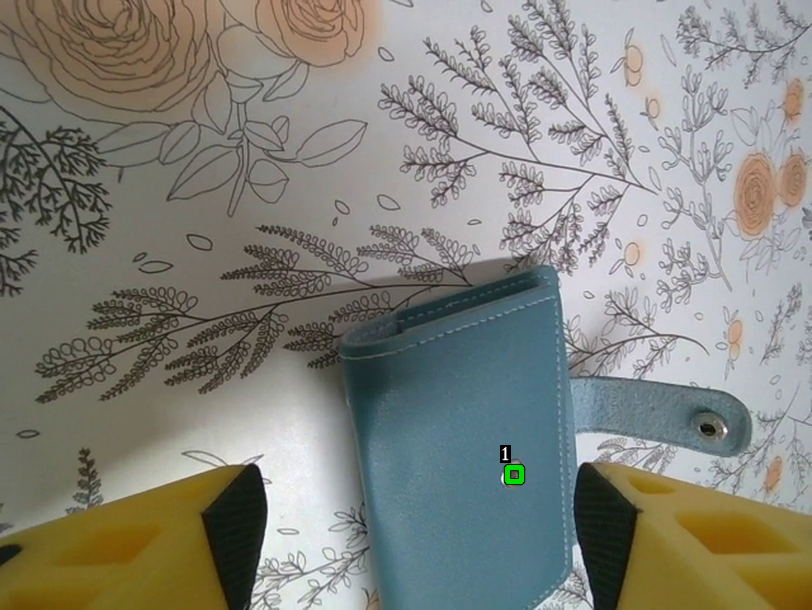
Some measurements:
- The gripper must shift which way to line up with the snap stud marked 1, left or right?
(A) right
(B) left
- A
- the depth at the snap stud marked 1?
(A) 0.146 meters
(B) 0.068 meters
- A
